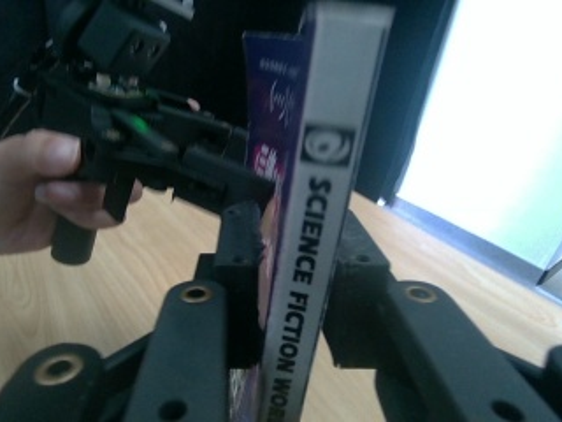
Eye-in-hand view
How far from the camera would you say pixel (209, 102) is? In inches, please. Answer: approximately 52.5 in
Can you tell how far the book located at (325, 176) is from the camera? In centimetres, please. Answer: approximately 5.5 cm
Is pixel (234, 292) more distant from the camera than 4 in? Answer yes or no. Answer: no
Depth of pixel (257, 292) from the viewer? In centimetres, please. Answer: approximately 7.7 cm
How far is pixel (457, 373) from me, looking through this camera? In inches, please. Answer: approximately 2.1 in
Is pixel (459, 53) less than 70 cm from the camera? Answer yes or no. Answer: no
